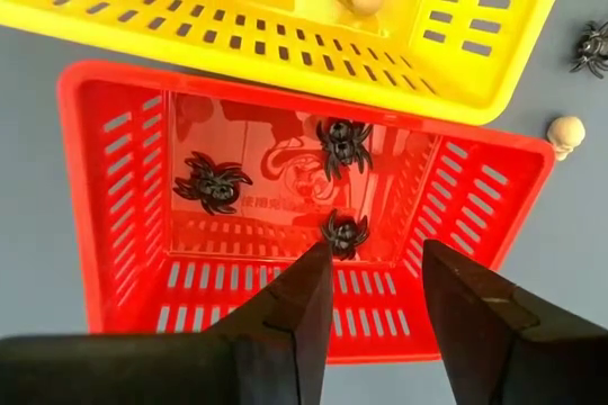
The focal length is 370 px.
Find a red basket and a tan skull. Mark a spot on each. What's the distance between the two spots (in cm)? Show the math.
Red basket: pixel (116, 203), depth ≈ 12.0 cm
Tan skull: pixel (568, 133), depth ≈ 18.4 cm
Gap in the image plane ≈ 19.3 cm
Depth gap = 18.4 - 12.0 = 6.4 cm
Straight-line distance = sqrt(gap in the image plane^2 + depth gap^2) = sqrt(19.3^2 + 6.4^2) = 20.3 cm
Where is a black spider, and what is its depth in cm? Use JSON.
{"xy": [600, 45], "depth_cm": 17.4}
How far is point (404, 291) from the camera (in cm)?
20.4
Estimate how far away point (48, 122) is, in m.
0.147
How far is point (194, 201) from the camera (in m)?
0.170
